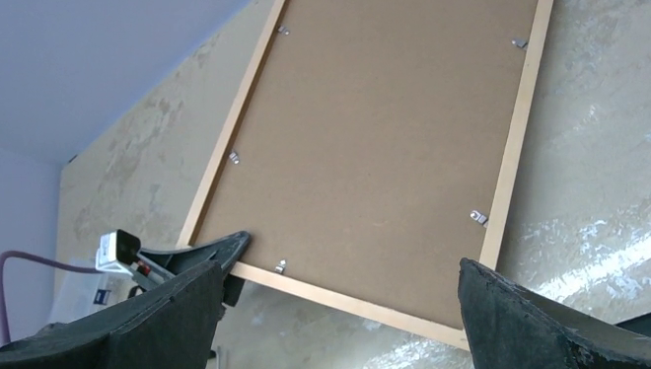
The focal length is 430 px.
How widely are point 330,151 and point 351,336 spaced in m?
0.211

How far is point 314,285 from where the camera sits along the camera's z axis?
0.432m

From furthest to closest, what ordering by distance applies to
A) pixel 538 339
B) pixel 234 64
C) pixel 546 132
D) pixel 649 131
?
pixel 234 64 > pixel 546 132 > pixel 649 131 > pixel 538 339

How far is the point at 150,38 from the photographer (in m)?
0.836

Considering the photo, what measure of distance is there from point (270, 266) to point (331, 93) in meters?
0.208

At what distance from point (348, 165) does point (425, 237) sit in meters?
0.115

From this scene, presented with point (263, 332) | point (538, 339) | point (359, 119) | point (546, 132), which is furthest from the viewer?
point (263, 332)

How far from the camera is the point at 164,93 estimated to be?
883 mm

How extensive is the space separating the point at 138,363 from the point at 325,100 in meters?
0.432

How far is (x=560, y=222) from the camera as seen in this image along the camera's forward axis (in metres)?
0.391

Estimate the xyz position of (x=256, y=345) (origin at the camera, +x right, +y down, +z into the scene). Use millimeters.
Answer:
(-89, 211, 558)

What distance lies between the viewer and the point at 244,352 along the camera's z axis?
0.567m

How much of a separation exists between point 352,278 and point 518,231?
17.0 cm

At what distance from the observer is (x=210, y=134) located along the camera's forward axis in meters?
0.749

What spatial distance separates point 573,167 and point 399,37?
0.760ft

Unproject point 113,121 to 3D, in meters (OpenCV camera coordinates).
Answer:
(-0.473, -0.140, 0.978)

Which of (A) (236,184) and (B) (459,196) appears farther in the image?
(A) (236,184)

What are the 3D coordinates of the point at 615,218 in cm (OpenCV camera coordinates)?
(25.8, 3.0, 36.5)

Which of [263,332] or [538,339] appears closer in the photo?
[538,339]

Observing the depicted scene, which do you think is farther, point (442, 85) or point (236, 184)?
point (236, 184)

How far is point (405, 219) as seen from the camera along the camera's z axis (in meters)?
0.424

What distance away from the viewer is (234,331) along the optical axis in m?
0.589

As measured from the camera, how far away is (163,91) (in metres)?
0.887
